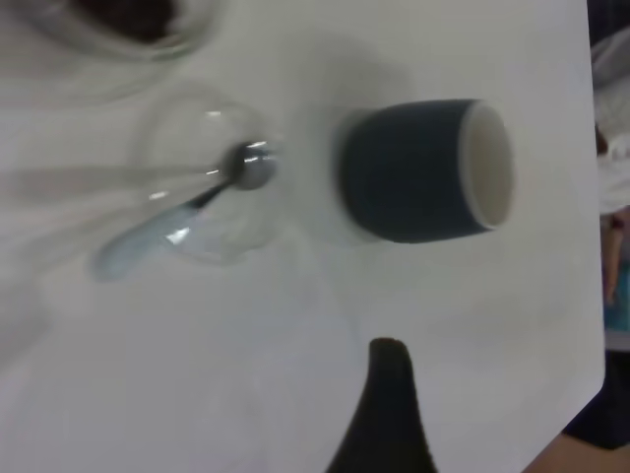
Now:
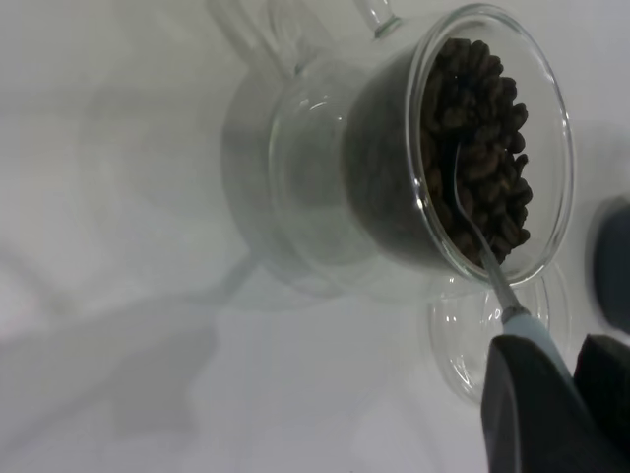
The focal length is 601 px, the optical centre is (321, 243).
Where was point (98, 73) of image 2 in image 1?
out of view
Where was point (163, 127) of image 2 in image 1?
out of view
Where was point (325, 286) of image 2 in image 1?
[21, 89]
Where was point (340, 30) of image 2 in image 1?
out of view
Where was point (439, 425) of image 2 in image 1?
[160, 266]
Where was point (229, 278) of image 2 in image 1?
out of view
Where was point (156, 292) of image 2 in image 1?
out of view
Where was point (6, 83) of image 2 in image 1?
out of view
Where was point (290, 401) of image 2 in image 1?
out of view
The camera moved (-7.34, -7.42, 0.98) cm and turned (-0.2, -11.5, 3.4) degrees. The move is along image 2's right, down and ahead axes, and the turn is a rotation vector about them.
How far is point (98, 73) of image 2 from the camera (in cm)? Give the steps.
In image 1: out of view, so can't triangulate
Estimated depth ≈ 19.8 cm
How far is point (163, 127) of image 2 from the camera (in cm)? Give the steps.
In image 1: out of view, so can't triangulate
Estimated depth ≈ 21.1 cm
